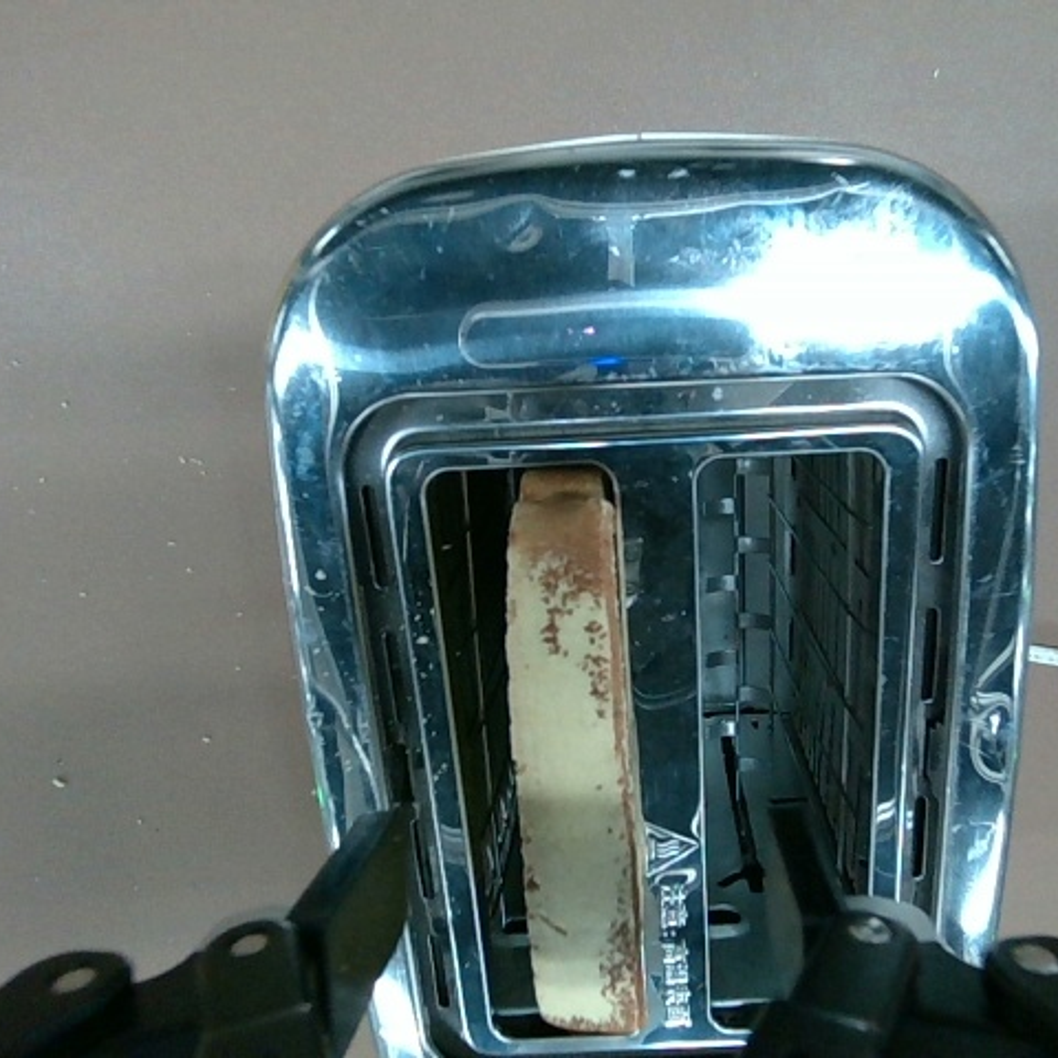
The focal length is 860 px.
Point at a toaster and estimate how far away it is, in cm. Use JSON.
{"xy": [774, 331], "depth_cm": 15.2}
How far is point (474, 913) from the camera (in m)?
0.195
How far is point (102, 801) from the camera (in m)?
0.388
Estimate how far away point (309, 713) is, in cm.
17.7
